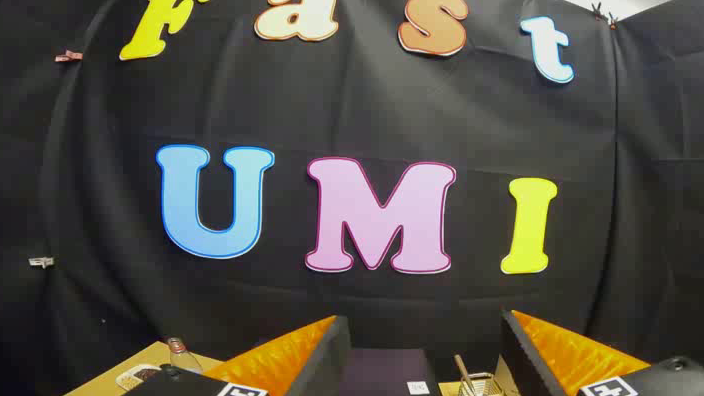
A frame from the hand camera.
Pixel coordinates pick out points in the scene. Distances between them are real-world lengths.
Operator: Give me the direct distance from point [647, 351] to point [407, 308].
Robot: approximately 32 inches
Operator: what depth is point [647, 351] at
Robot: approximately 23 inches
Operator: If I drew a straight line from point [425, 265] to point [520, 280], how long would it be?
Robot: approximately 11 inches
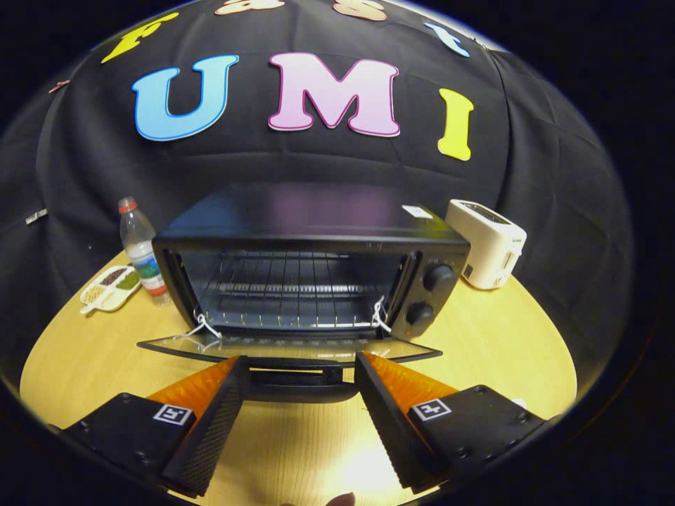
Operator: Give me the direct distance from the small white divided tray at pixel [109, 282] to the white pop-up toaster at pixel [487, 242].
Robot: approximately 33 inches
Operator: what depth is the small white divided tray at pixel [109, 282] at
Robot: approximately 12 inches
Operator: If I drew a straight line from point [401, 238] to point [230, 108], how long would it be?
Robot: approximately 23 inches
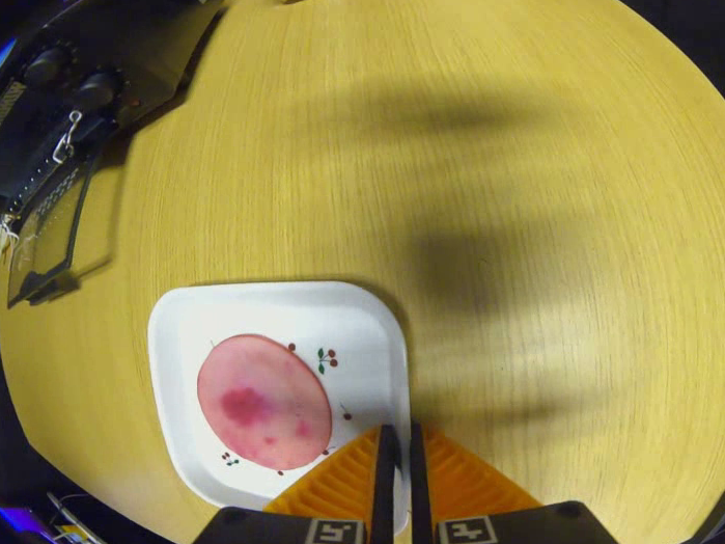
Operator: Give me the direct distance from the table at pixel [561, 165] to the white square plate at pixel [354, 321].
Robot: approximately 5 inches
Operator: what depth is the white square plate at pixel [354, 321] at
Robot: approximately 6 inches
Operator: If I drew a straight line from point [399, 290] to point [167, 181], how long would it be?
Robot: approximately 7 inches
